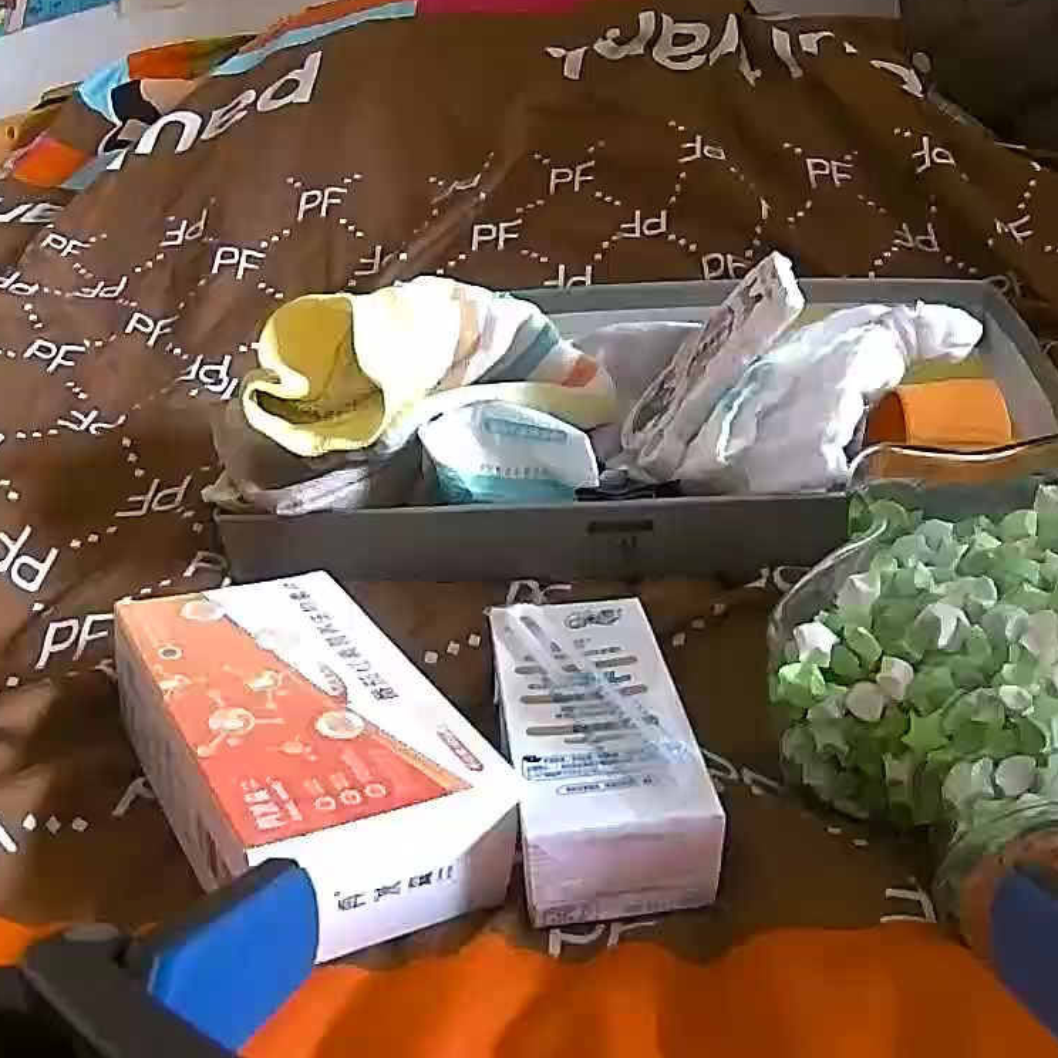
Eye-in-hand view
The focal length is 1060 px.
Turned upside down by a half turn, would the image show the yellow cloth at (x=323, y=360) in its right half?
yes
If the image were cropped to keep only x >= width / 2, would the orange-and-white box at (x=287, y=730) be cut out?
yes
